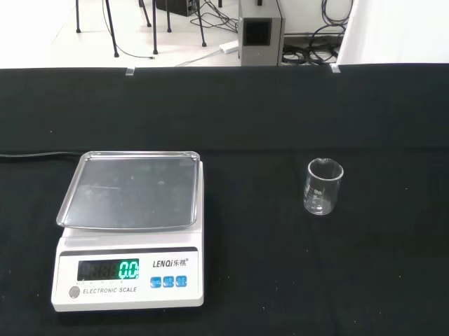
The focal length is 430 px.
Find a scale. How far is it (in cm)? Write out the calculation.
Pixel: (130, 238)
Opposite edges: (63, 231), (203, 231)
Size in pixels = 203 - 63 = 140 px
Physical size ≈ 18.6 cm
Distance = focal length × physical size / size in pixels = 430 × 18.6 / 140 = 57.1 cm
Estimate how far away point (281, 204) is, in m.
0.705
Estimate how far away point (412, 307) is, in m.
0.565
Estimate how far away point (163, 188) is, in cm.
62.4
